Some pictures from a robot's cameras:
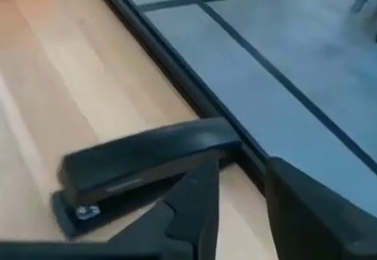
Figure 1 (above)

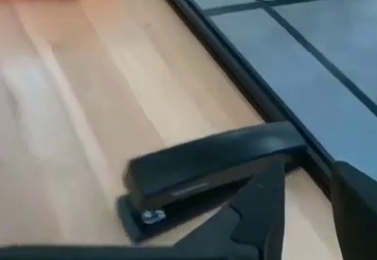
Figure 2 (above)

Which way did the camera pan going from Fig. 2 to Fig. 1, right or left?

right

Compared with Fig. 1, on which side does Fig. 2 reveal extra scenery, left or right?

left

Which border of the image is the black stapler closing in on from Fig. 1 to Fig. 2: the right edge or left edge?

right edge

